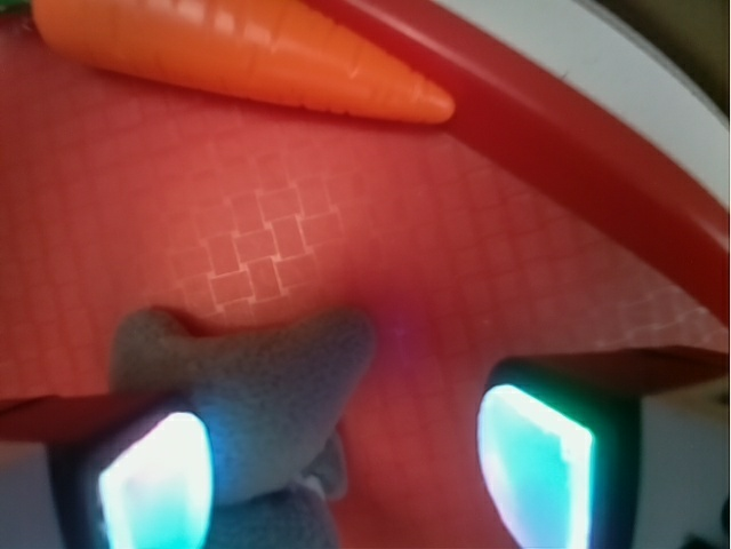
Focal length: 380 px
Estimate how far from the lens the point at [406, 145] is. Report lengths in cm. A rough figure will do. Roughly 9 centimeters.
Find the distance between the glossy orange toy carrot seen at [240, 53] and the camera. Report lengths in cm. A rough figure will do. Roughly 7 centimeters.
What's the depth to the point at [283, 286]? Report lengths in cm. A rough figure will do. Roughly 9 centimeters.
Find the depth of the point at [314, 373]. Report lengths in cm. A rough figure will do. Roughly 7 centimeters.
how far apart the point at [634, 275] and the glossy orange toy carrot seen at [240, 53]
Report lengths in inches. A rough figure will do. Roughly 4 inches.
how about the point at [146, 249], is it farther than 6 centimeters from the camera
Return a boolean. True
